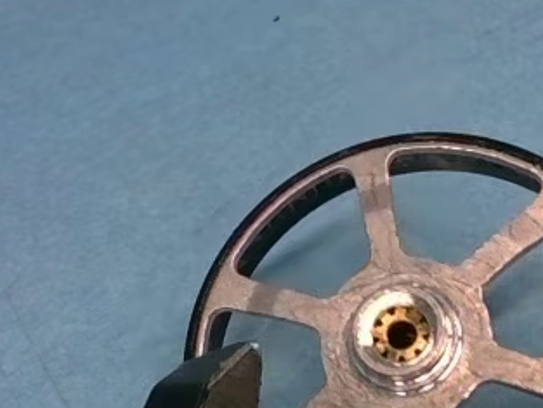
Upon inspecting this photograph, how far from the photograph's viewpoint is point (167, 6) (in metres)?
0.257

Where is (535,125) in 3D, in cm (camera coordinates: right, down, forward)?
(7.6, -2.3, 19.4)

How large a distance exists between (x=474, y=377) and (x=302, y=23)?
0.524 feet

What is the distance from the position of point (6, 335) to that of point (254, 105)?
0.317 feet

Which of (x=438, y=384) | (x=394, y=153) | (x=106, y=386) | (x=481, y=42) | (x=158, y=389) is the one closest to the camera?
(x=158, y=389)

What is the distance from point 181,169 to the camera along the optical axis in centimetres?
20.3

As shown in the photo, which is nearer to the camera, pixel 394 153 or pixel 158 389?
pixel 158 389

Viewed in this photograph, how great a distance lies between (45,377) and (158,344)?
27 millimetres

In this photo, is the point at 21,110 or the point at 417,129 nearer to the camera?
the point at 417,129

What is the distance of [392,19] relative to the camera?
23.5 cm

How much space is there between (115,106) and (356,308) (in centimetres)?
13.2

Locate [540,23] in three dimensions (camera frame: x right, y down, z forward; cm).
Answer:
(8.9, -6.0, 22.4)

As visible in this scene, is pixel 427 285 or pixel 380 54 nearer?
pixel 427 285

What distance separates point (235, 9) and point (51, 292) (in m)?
0.122

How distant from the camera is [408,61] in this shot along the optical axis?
0.721 ft

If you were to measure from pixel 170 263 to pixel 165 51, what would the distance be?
0.292ft

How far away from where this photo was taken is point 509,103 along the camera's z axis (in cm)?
20.2

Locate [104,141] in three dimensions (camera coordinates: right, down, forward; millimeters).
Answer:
(-49, -18, 215)

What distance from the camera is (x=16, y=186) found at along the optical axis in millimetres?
207

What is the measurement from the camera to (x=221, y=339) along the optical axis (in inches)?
5.62

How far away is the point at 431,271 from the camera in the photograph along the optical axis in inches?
4.71

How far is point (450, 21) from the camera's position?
231mm

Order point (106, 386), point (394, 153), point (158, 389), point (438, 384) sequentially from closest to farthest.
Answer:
point (158, 389) → point (438, 384) → point (394, 153) → point (106, 386)
